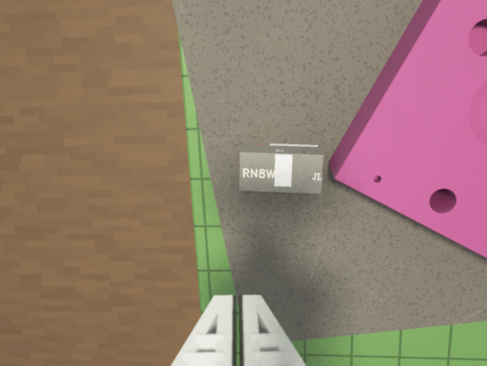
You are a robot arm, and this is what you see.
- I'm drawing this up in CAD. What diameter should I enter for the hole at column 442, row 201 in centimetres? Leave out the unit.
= 2
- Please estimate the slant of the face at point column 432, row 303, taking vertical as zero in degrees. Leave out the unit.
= 90
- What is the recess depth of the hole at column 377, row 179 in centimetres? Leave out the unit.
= 1
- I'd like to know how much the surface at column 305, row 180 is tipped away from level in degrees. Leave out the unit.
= 0
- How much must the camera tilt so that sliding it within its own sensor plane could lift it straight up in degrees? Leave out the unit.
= 73
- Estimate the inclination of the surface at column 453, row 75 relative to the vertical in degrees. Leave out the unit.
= 90
